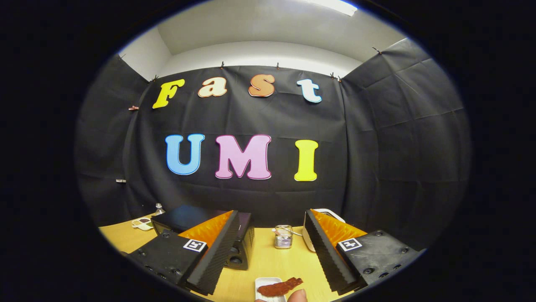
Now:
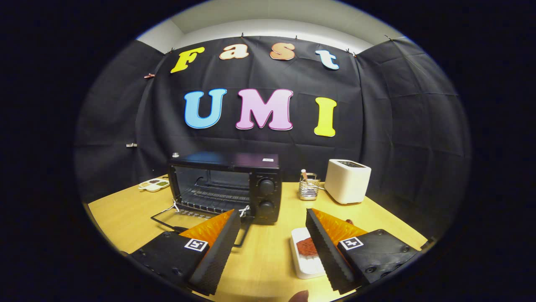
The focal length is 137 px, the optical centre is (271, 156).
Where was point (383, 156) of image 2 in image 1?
[368, 194]
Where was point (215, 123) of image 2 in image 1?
[195, 171]
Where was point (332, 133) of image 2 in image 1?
[314, 177]
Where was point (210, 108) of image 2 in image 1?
[190, 154]
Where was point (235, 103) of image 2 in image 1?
[213, 150]
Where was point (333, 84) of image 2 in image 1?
[315, 120]
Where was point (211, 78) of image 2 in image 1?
[190, 120]
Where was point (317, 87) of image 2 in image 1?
[298, 127]
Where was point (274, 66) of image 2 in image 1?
[253, 105]
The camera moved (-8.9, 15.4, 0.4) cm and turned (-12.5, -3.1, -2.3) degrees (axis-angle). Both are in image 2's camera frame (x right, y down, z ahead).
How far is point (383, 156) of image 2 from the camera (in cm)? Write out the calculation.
Same point in image 1: (368, 194)
Lens distortion: too large to triangulate
Estimated depth: about 68.6 cm
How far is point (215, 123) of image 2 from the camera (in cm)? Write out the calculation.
Same point in image 1: (195, 171)
Lens distortion: too large to triangulate
Estimated depth: about 81.4 cm
